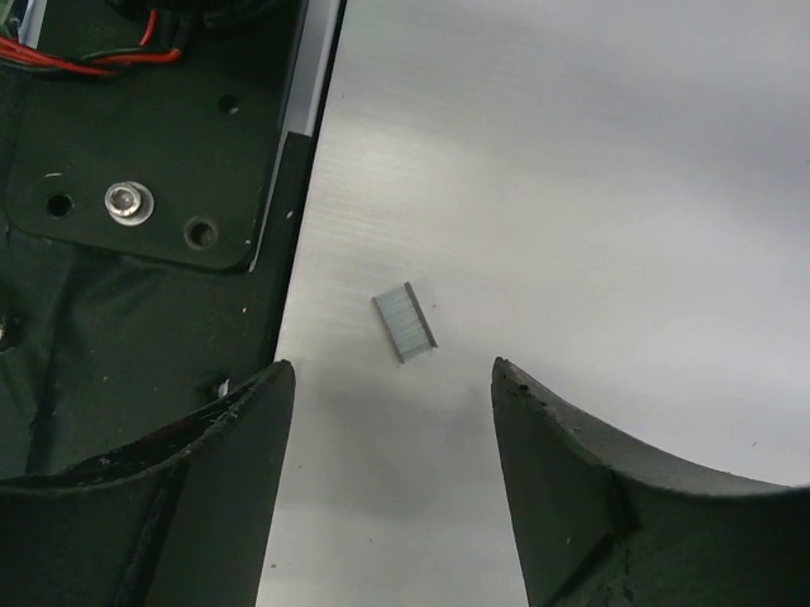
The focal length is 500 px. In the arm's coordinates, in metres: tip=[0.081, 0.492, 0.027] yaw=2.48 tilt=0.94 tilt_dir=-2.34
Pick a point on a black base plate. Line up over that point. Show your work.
Black base plate: pixel (152, 165)
Spot straight below the gripper: (385, 371)
Gap right in the image ≈ -0.072 m
Gap up in the image ≈ 0.062 m
Image right, in the arm's axes = (cos(yaw), sin(yaw)) = (cos(2.48), sin(2.48)) = (-0.789, 0.614)
Image up, in the arm's axes = (-sin(yaw), cos(yaw)) = (-0.614, -0.789)
Move = gap right · image right + gap up · image up = -0.072 · (-0.789, 0.614) + 0.062 · (-0.614, -0.789) = (0.019, -0.093) m
Target = tip + move = (0.081, 0.492) + (0.019, -0.093) = (0.100, 0.399) m
Distance to move = √(0.019² + (-0.093)²) = 0.095 m
Lined up before moving (within 0.02 m)? 0.095 ≥ 0.02, so no
